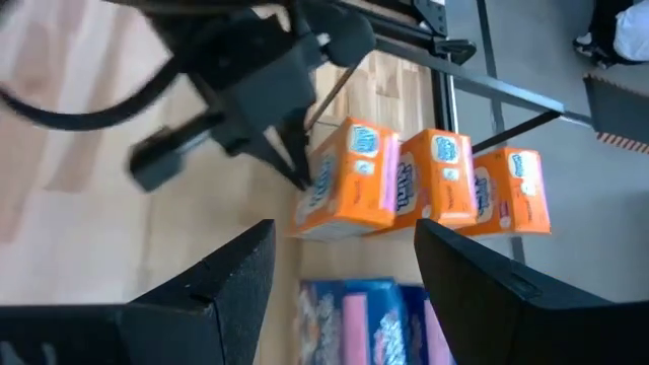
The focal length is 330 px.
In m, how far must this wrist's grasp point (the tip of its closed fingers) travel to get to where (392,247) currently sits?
0.257

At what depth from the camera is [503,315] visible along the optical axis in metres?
0.064

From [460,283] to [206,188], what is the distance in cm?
30.7

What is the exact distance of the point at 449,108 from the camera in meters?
0.470

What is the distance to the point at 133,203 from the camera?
0.316 metres

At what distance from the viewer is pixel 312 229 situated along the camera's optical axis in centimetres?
26.1

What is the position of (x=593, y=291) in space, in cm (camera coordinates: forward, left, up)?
(159.4, -132.0, -54.1)

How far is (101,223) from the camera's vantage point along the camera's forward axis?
303 mm

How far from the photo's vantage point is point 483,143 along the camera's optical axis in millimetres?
380

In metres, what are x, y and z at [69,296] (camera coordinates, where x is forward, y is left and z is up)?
(0.281, 0.218, -0.100)

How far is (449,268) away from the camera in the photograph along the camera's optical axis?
0.084 metres

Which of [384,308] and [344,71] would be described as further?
[344,71]

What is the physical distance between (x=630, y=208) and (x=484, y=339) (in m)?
2.485

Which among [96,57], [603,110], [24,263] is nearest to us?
[24,263]

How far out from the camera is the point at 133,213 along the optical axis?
314 mm

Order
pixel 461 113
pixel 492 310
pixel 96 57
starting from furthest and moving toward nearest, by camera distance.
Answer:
pixel 461 113 > pixel 96 57 > pixel 492 310

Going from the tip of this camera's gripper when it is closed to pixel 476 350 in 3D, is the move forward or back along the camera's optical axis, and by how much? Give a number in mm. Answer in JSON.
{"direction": "back", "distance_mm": 36}

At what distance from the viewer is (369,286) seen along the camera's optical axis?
0.655 ft

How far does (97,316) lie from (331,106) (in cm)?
40.5

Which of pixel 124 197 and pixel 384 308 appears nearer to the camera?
pixel 384 308

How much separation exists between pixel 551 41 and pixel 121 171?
2.533 meters

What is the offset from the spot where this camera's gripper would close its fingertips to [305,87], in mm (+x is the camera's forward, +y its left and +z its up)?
(49, 19, 63)

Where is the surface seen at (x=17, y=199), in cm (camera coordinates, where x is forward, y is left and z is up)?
(28.6, 26.7, -1.6)

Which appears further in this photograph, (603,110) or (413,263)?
(603,110)

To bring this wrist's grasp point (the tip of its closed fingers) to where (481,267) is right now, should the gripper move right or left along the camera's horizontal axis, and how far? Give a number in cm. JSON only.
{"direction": "right", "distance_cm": 2.4}

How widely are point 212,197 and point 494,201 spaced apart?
0.881 feet
